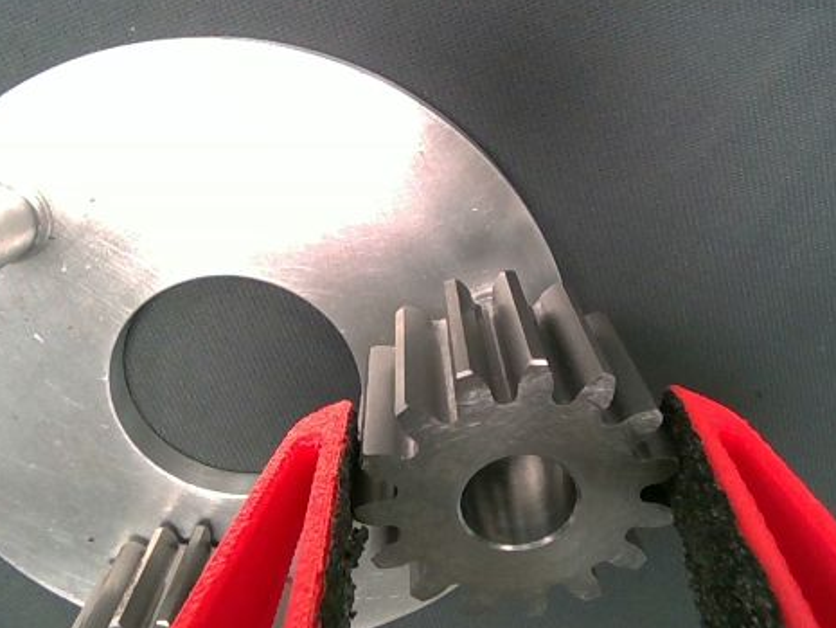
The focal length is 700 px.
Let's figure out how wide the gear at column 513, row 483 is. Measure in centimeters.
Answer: 3.8 centimeters
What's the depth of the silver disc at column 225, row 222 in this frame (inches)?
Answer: 5.0 inches
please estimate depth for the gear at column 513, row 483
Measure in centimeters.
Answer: 9.4 centimeters
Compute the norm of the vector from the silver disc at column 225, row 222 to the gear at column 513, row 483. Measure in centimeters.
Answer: 7.0 centimeters
